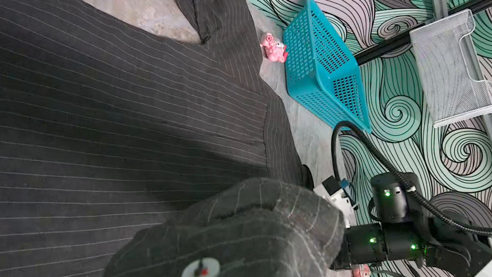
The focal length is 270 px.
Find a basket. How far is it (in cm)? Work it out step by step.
Location: (462, 98)
Opposite edges: (439, 20), (467, 118)
Apparent size = sqrt((467 - 439)^2 + (118 - 20)^2) = 102 px
True size ≈ 27.2 cm
Depth = focal length * true size / apparent size = 270 * 27.2 / 102 = 72.0 cm
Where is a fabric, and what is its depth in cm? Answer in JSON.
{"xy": [81, 124], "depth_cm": 27.1}
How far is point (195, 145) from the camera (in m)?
0.380
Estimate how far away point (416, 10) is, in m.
0.797
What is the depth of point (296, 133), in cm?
64.8
